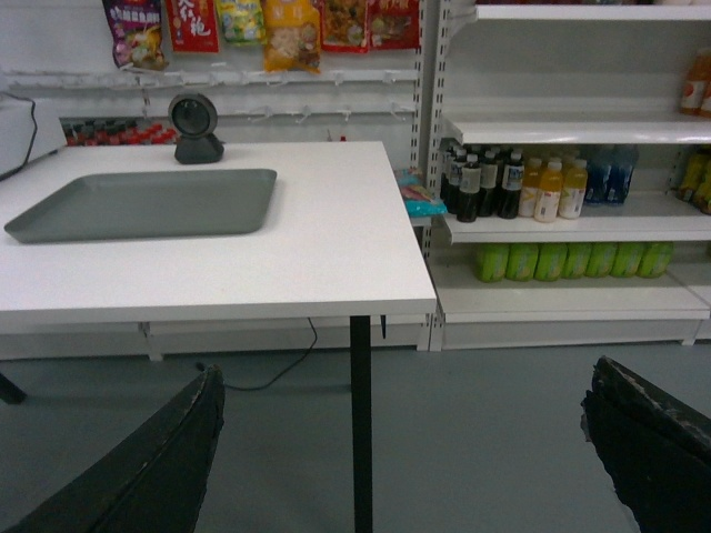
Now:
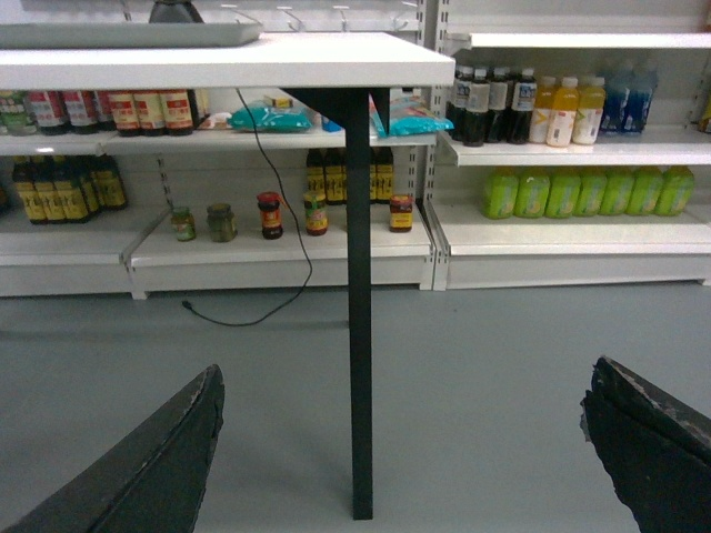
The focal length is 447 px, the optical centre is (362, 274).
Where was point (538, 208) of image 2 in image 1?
[527, 272]
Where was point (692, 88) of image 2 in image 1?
[671, 158]
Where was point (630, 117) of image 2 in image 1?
[612, 189]
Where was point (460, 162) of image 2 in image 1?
[454, 240]
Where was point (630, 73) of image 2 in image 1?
[611, 152]
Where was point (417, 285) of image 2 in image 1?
[414, 347]
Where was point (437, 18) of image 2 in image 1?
[432, 99]
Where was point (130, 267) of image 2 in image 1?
[148, 332]
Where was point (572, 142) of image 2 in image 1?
[558, 216]
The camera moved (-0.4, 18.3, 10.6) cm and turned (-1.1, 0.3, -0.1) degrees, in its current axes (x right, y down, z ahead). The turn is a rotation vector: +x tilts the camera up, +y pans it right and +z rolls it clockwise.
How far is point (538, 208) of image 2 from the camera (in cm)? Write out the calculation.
Same point in image 1: (527, 272)
Lens distortion: small
With the camera's turn undone = (527, 272) rotated by (1.1, -0.3, 0.1) degrees = (524, 264)
Disparity in y = 264 - 208 = 56 px
Pixels from centre = 264 - 274 = -10 px
Depth = (focal length * move down - pixels from centre * move ahead) / disparity = (447 * 18.3 - (-10) * 10.6) / 56 = (8180.1 - (-106)) / 56 = 8286.1 / 56 = 148.0 cm
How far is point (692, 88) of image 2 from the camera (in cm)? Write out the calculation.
Same point in image 1: (671, 158)
Lens distortion: small
With the camera's turn undone = (671, 158) rotated by (1.1, -0.3, 0.1) degrees = (669, 150)
Disparity in y = 150 - 88 = 62 px
Pixels from centre = 150 - 274 = -124 px
Depth = (focal length * move down - pixels from centre * move ahead) / disparity = (447 * 18.3 - (-124) * 10.6) / 62 = (8180.1 - (-1314.4)) / 62 = 9494.5 / 62 = 153.1 cm
